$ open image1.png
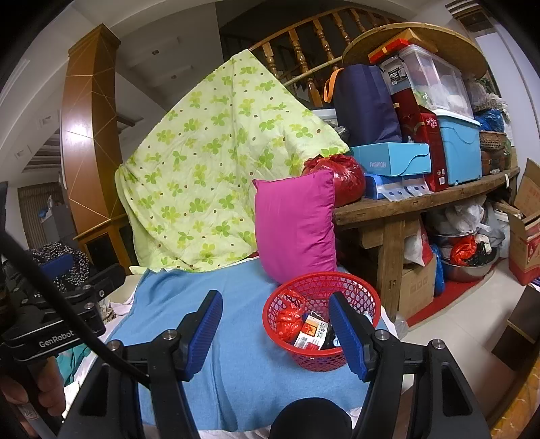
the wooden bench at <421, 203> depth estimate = 57.5 centimeters.
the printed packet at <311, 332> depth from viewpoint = 33.6 centimeters.
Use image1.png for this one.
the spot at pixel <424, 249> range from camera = 74.0 centimeters.
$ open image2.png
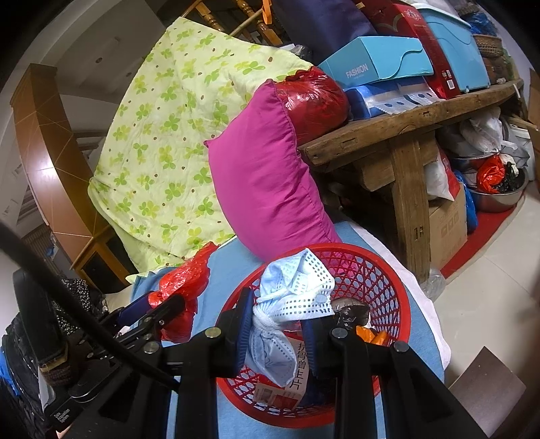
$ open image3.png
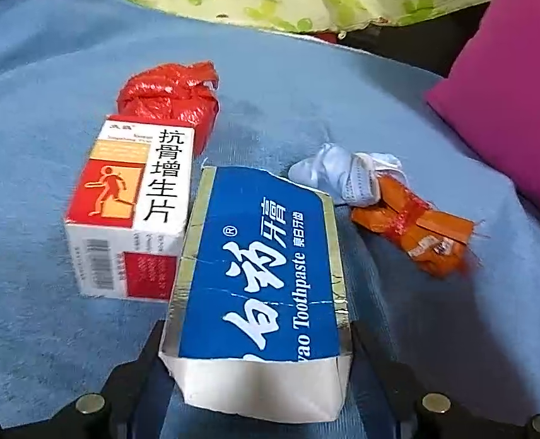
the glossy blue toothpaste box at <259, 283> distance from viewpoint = 11.6 centimeters.
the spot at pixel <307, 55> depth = 47.0 centimeters.
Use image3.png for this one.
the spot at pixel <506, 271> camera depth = 23.9 centimeters.
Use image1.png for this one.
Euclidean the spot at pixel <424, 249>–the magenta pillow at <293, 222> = 64.8 centimeters.
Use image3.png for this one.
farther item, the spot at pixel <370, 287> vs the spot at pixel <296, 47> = The spot at pixel <296, 47>.
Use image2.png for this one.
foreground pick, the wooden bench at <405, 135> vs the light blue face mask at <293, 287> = The light blue face mask.
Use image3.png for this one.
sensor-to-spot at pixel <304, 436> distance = 13.2 centimeters.
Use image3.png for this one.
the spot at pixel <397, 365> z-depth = 9.3 centimeters.
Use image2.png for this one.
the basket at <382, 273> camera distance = 21.5 centimeters.
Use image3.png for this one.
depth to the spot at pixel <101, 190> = 14.3 centimeters.
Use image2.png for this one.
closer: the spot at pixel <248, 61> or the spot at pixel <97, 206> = The spot at pixel <248, 61>.
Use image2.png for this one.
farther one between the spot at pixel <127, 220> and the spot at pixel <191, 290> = The spot at pixel <127, 220>.
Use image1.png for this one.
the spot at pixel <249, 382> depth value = 37.7 centimeters.
